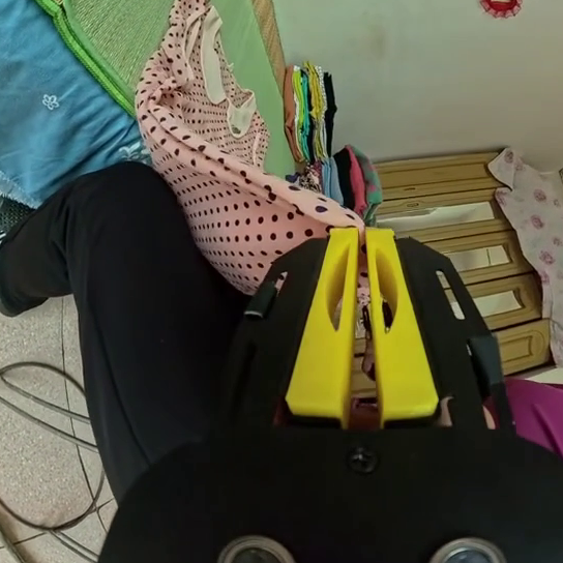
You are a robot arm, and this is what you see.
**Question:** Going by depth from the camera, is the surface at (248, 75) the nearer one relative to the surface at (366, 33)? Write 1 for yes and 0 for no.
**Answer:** 1

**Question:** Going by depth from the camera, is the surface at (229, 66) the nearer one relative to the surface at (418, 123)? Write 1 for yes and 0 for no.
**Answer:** 1

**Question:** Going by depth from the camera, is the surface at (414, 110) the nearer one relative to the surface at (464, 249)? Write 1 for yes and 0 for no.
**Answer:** 1

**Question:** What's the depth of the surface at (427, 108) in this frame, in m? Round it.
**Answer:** around 1.9 m

